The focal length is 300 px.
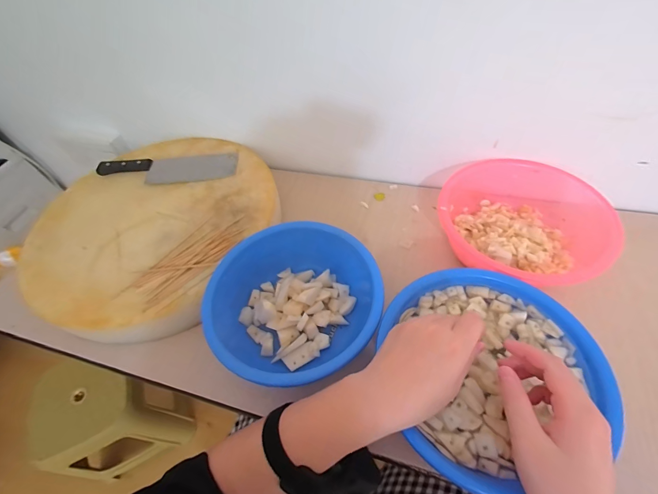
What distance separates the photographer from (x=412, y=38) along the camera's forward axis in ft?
2.705

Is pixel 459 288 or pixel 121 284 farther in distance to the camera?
pixel 121 284

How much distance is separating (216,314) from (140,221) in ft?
0.818

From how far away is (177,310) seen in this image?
41.5cm

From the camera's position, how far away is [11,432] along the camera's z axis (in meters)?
1.076

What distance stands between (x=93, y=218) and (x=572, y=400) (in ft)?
2.177

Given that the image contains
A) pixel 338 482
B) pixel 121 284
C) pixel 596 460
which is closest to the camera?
pixel 596 460

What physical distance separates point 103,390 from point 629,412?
1.127 m

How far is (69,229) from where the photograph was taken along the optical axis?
0.505 m

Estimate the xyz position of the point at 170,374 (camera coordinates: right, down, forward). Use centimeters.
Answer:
(-22.1, 17.7, 42.3)

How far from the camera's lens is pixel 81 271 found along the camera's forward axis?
453 millimetres

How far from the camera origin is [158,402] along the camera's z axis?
0.995 m

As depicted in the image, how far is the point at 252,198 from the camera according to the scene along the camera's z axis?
524mm

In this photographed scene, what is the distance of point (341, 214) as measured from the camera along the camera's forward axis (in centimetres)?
56.3

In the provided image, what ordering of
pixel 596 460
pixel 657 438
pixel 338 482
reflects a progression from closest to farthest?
pixel 596 460 → pixel 338 482 → pixel 657 438

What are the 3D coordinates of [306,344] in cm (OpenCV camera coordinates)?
(-3.0, 13.2, 40.9)

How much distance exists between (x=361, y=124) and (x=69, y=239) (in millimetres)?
708

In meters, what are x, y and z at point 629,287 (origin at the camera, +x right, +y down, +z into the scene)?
(0.434, 0.058, 0.439)

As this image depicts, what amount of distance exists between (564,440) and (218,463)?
300 mm

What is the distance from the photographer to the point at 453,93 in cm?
84.1

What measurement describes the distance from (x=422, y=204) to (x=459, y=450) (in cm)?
38.5

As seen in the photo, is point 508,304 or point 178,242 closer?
point 508,304

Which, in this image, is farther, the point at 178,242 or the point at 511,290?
the point at 178,242
